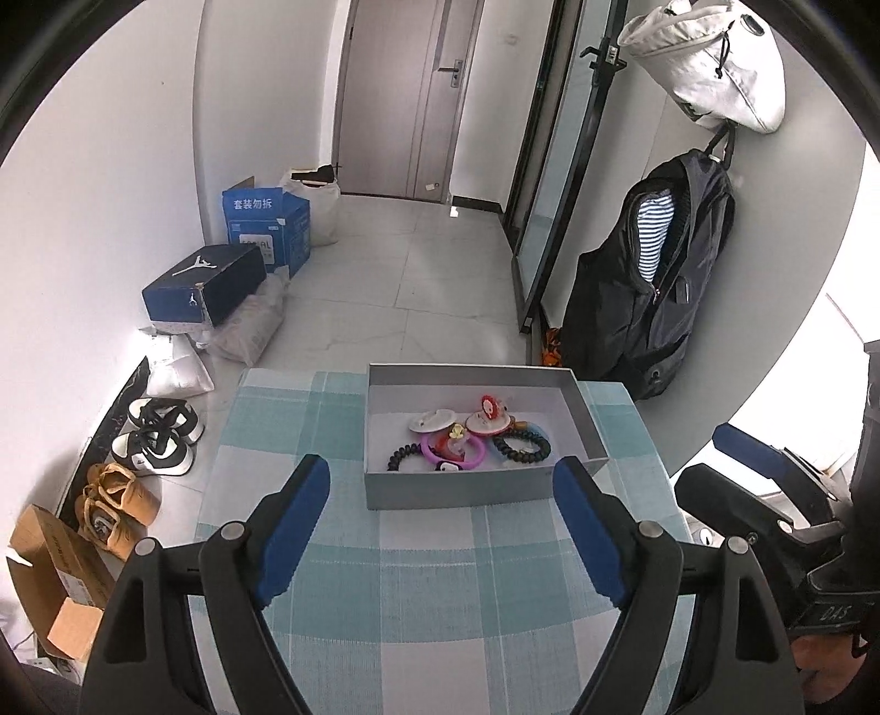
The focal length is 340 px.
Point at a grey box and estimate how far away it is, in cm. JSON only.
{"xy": [542, 395], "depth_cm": 31.1}
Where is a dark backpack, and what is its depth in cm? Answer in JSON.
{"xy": [625, 329], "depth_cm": 46.0}
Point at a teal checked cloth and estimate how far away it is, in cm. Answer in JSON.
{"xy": [468, 611], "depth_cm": 19.5}
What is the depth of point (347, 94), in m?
1.603
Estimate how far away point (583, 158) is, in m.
0.708
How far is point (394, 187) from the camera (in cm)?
210.5
